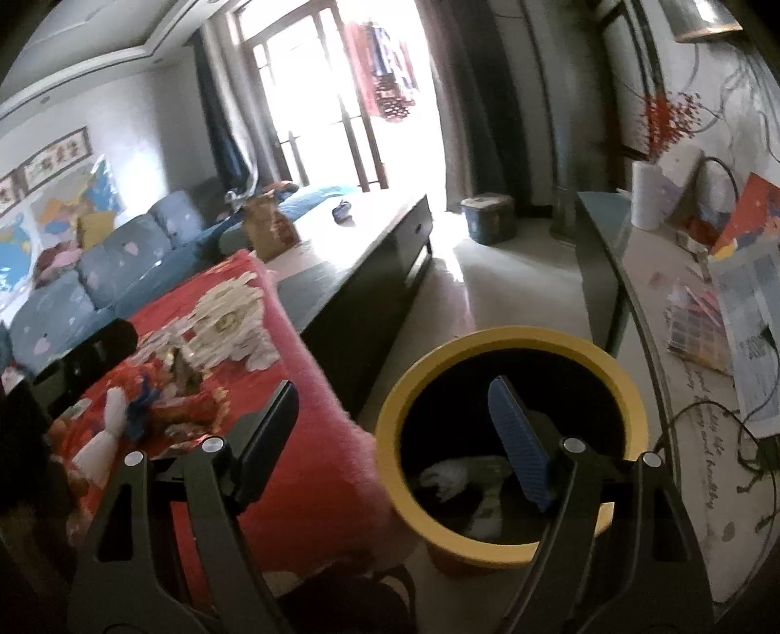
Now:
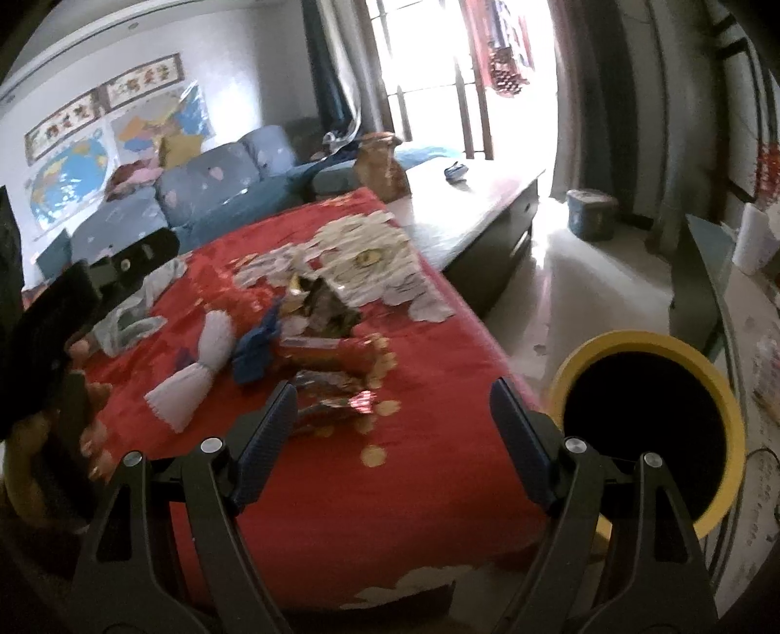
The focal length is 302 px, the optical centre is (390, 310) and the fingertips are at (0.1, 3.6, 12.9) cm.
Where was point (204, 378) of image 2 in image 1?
[110, 441]
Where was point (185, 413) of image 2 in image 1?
[102, 470]
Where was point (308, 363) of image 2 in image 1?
[171, 418]
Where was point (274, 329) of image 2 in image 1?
[148, 396]
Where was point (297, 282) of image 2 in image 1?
[171, 354]
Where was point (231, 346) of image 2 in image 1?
[125, 414]
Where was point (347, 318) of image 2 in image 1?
[195, 378]
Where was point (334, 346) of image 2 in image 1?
[181, 402]
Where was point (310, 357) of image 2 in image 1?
[171, 414]
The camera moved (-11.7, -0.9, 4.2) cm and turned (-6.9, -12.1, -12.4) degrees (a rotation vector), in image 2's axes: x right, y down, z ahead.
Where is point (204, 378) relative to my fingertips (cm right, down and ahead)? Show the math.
Match in image 1: (110, 441)
Lens distortion: too large to triangulate
Depth ≈ 24.3 cm
Right of the camera ≈ -17.8 cm
Down from the camera ≈ 6.4 cm
From the fingertips = (right, down, depth) - fingertips = (-17.8, 6.4, 24.3) - (0.1, 3.6, 12.9) = (-17.9, 2.8, 11.4) cm
Between the fingers? no
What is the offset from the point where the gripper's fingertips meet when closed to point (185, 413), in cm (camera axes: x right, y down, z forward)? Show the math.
Match in image 1: (102, 470)
Lens distortion: too large to triangulate
Depth ≈ 22.0 cm
Right of the camera ≈ -19.0 cm
Down from the camera ≈ 9.5 cm
From the fingertips = (right, down, depth) - fingertips = (-19.0, 9.5, 22.0) - (0.1, 3.6, 12.9) = (-19.1, 5.9, 9.1) cm
Between the fingers? no
